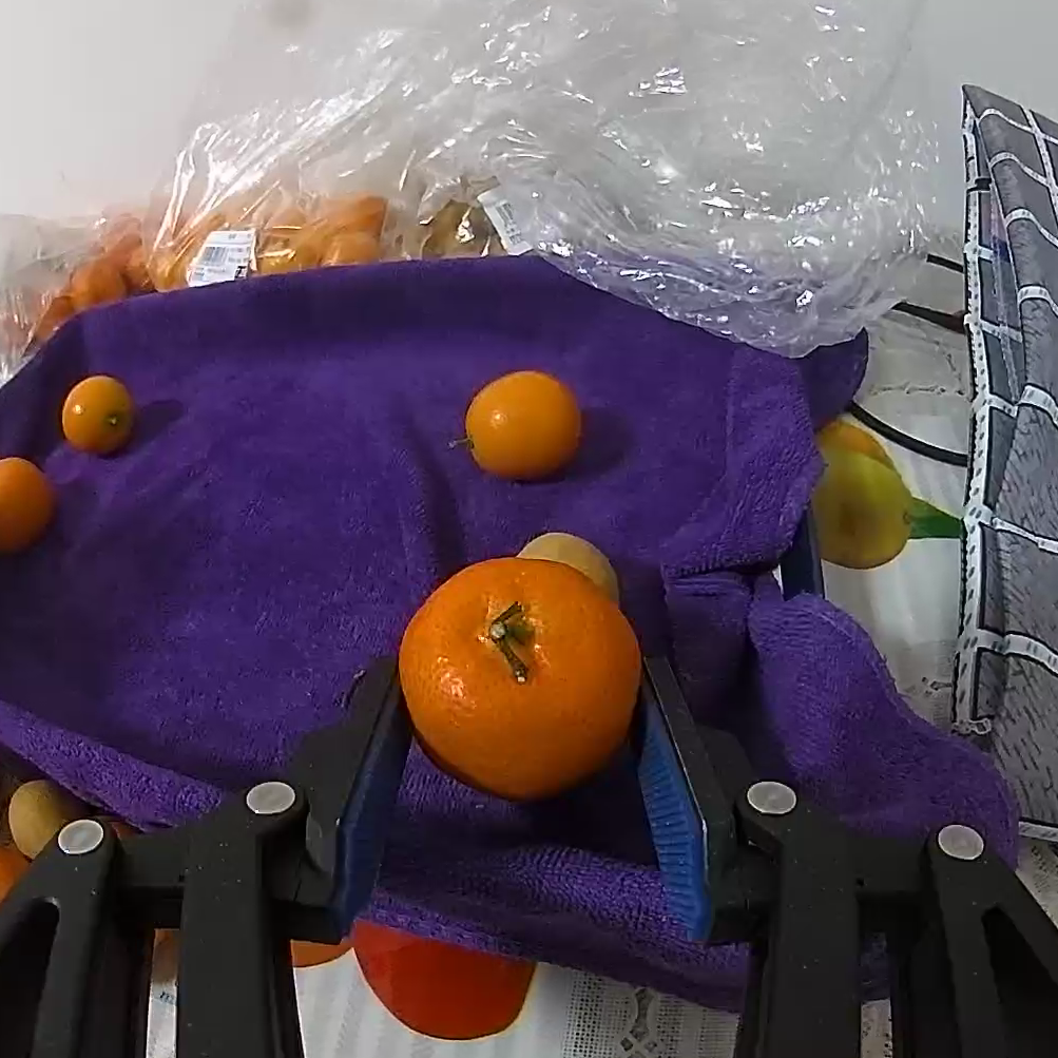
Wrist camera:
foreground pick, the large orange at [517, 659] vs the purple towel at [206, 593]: The large orange
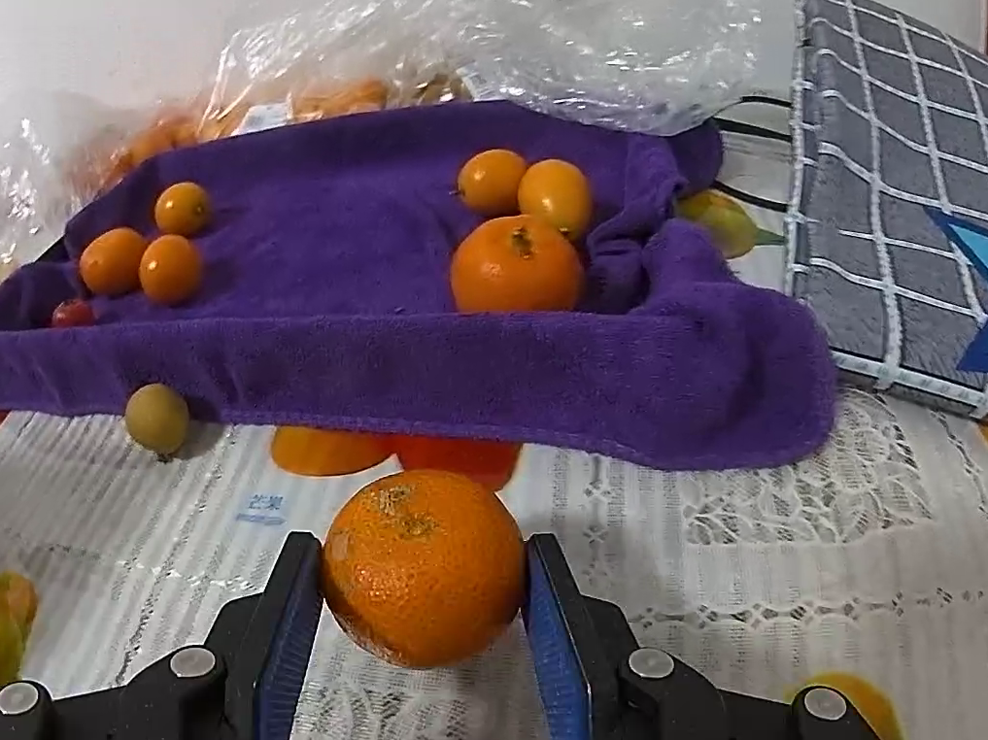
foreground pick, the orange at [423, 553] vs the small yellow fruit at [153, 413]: The orange
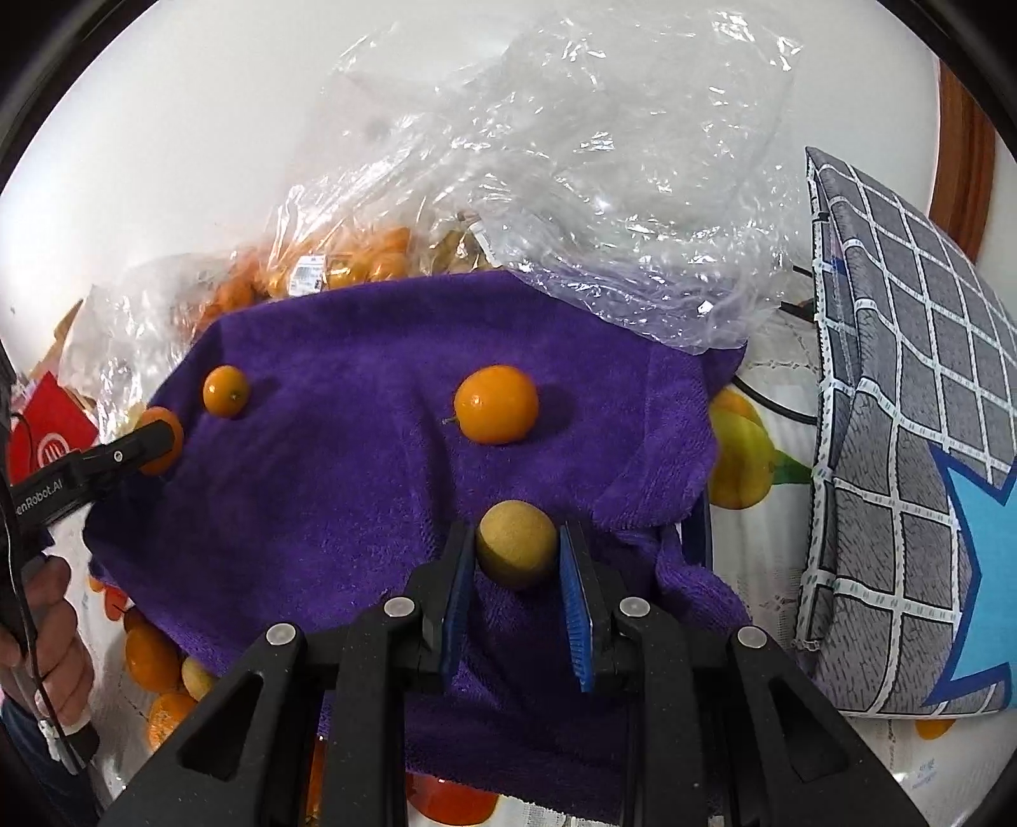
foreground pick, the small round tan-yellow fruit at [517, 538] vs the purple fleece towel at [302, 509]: The small round tan-yellow fruit
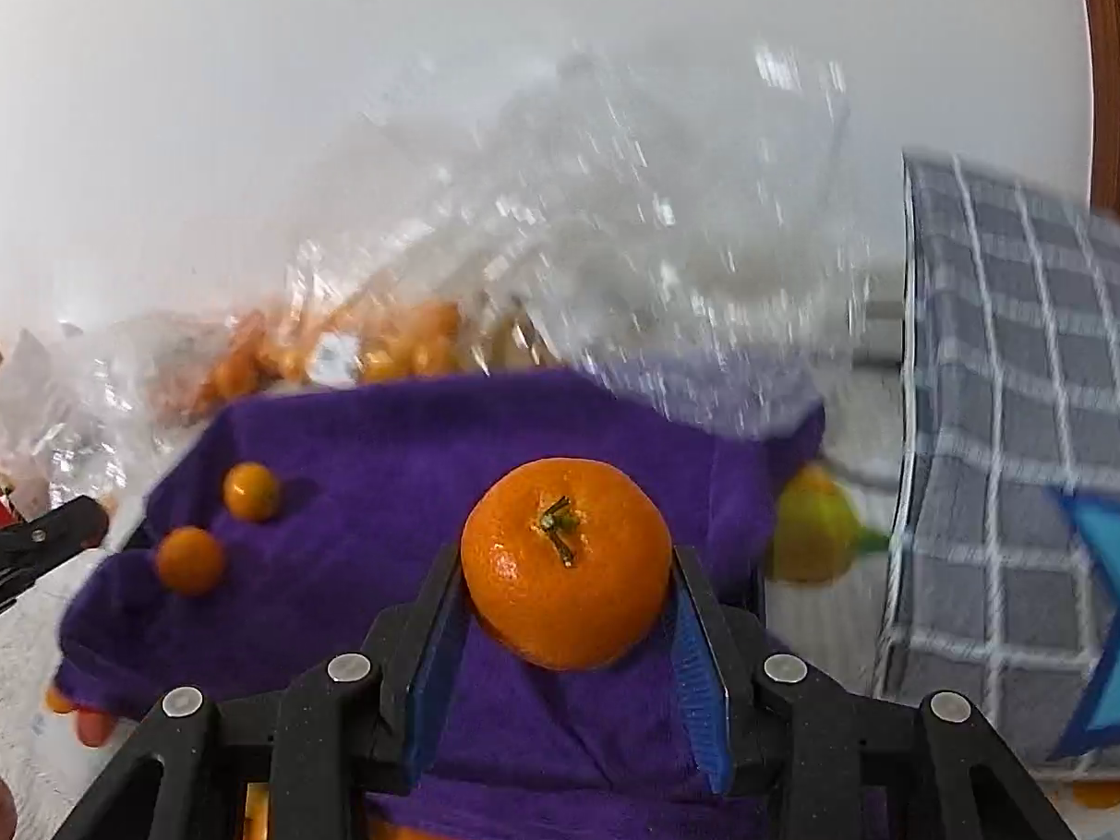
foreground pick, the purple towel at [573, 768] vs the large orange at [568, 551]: The large orange
